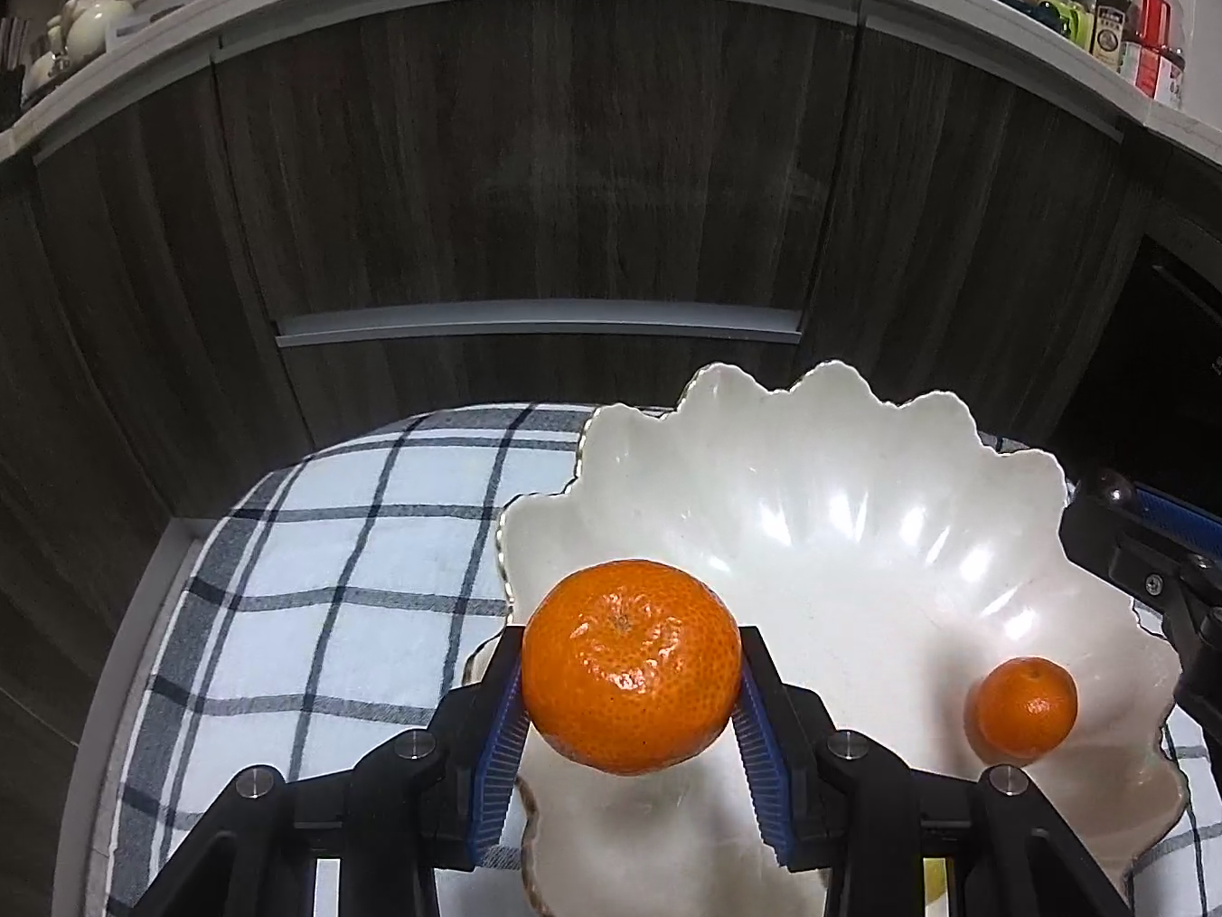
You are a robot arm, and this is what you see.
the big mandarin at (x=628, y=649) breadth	4.0cm.
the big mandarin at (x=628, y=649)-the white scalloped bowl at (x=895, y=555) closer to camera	The big mandarin.
